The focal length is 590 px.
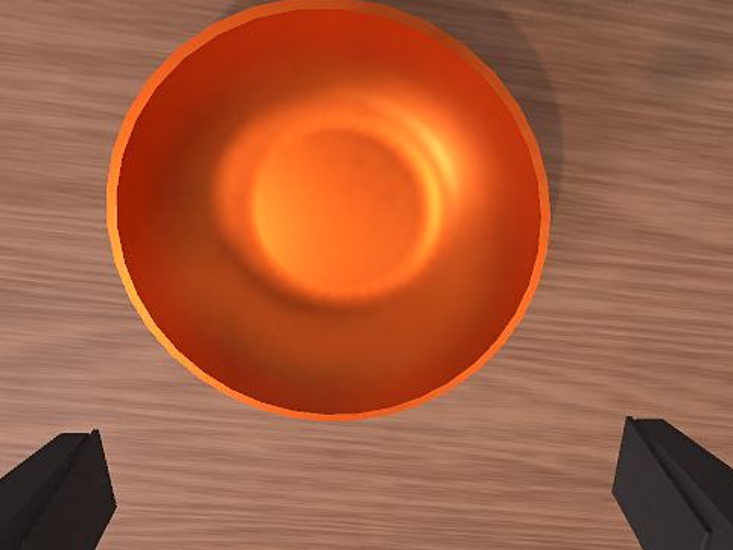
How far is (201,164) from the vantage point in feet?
0.686

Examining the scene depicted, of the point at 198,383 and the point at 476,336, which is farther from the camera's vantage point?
the point at 198,383

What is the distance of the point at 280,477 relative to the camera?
275 millimetres

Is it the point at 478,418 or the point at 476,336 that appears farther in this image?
the point at 478,418

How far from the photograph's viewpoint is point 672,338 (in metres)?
0.247

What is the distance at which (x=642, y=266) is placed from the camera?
23.5cm

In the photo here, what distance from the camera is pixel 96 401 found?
25.9cm

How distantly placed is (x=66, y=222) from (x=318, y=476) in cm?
15.2

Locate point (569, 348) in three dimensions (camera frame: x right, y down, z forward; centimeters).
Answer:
(8.7, 3.1, 24.9)

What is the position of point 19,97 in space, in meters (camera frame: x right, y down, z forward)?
(-0.120, -0.061, 0.212)

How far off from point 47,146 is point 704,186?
0.798ft

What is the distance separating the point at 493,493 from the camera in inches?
10.97

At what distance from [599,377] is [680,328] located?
3.9 cm

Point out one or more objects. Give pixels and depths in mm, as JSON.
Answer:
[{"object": "bowl", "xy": [327, 208], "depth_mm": 223}]

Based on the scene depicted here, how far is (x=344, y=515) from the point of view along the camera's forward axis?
284mm

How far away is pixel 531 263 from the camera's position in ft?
0.651

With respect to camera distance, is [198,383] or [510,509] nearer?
[198,383]

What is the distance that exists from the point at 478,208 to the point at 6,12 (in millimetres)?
171
